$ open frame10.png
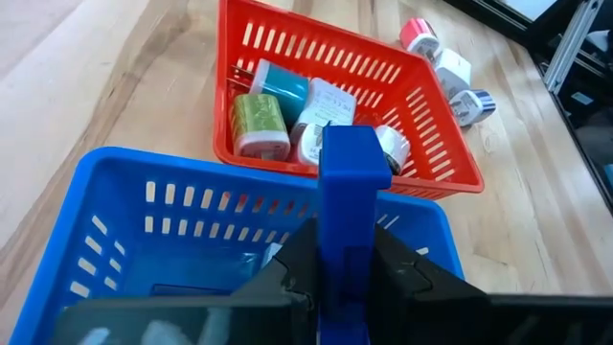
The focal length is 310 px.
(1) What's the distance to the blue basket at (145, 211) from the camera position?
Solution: 0.123 m
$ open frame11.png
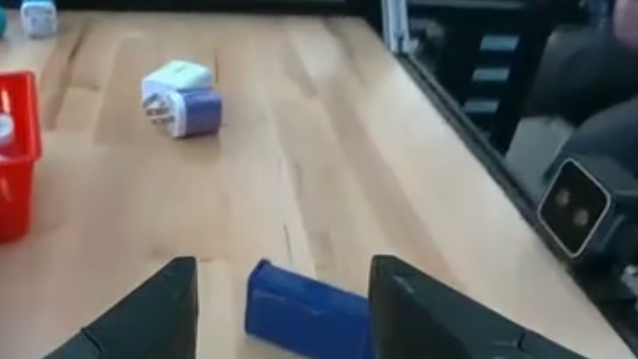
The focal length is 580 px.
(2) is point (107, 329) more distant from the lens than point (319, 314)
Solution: no
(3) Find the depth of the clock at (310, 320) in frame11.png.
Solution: 0.252 m
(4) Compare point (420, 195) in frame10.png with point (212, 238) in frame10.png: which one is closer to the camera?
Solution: point (212, 238) in frame10.png
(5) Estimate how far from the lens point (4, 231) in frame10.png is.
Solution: 0.126 m
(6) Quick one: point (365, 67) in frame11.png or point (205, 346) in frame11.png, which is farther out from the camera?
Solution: point (365, 67) in frame11.png
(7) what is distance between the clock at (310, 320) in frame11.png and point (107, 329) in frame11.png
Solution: 0.187 m
